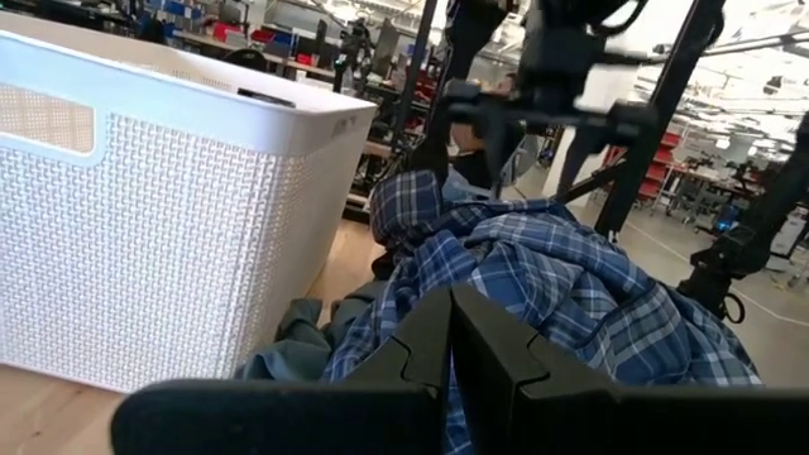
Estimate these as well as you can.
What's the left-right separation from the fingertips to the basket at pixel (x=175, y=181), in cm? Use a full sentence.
Relative to the jaws, the side-to-side position of the basket at pixel (x=175, y=181) is 12.6 cm to the left.
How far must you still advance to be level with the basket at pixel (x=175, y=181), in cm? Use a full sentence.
Measured along the approach axis, the fingertips are short of the basket at pixel (x=175, y=181) by 10.1 cm.
